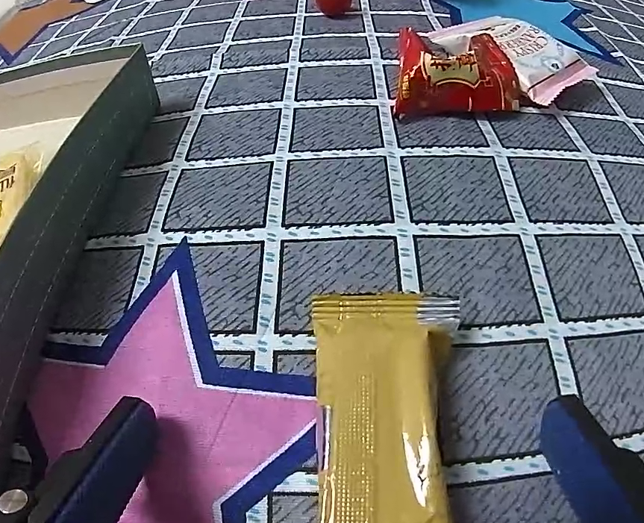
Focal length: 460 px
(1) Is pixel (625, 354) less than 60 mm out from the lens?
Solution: No
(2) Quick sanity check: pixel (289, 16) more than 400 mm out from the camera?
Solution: No
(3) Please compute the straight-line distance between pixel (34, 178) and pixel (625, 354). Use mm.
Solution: 225 mm
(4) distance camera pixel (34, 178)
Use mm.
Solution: 162 mm
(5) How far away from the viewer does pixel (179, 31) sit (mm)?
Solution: 267 mm
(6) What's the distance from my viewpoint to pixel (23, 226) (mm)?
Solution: 115 mm
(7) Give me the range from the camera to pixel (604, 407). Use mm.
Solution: 106 mm
